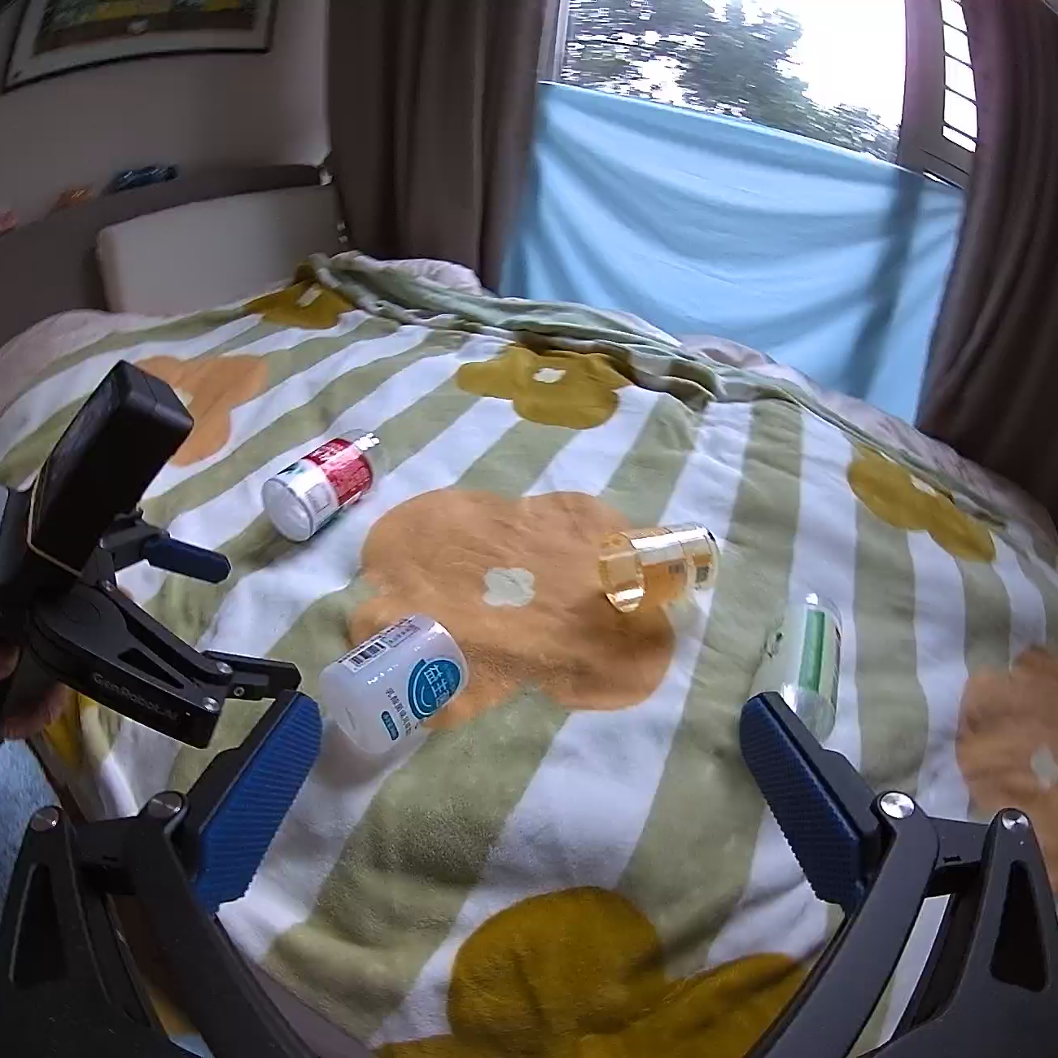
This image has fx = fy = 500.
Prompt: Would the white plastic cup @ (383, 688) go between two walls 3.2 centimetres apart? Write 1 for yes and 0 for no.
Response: 0

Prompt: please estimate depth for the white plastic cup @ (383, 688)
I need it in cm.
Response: About 26.3 centimetres.

